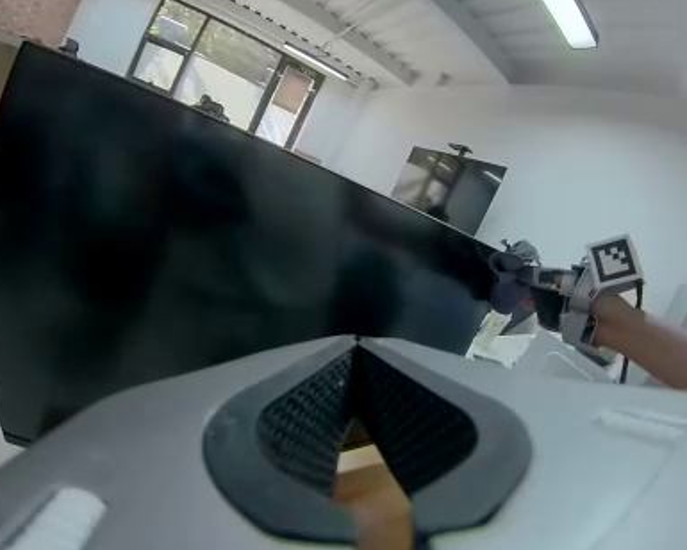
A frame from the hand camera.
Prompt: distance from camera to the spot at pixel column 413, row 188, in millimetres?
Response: 2473 millimetres

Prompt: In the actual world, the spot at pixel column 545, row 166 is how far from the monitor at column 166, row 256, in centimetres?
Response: 258.4 centimetres

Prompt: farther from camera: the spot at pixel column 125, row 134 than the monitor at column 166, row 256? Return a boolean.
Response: False

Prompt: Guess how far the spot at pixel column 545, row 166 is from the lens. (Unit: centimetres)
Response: 180.7 centimetres

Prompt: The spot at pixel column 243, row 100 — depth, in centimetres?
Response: 412.5 centimetres

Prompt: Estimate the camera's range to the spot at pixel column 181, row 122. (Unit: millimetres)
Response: 133 millimetres

